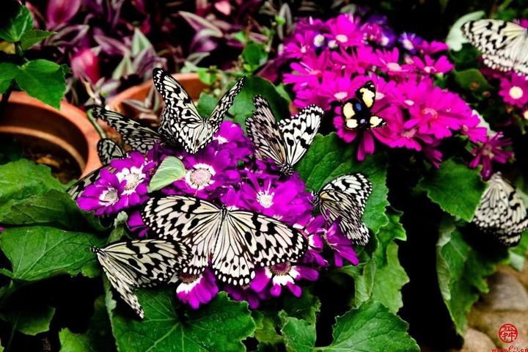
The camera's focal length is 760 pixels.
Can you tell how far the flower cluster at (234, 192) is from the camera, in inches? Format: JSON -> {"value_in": 20.2}
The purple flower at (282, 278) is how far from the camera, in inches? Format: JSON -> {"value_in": 20.1}
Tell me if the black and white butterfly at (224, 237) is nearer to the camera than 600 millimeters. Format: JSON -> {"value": true}
